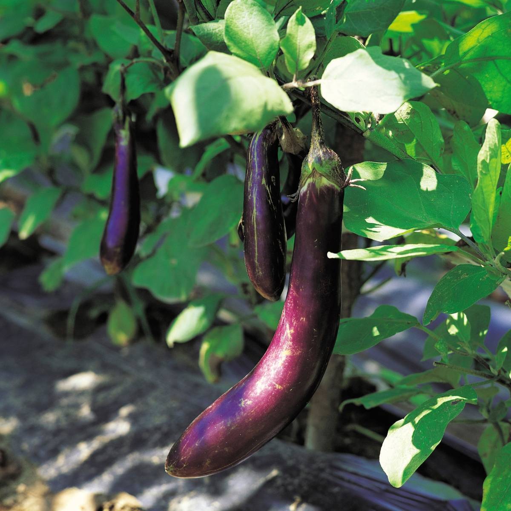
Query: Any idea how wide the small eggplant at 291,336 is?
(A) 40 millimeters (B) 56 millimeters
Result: A
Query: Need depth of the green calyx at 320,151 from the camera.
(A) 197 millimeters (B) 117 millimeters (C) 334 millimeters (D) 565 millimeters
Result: D
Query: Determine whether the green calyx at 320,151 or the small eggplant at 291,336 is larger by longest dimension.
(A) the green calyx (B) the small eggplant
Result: B
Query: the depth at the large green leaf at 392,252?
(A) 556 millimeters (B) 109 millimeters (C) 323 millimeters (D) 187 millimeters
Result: A
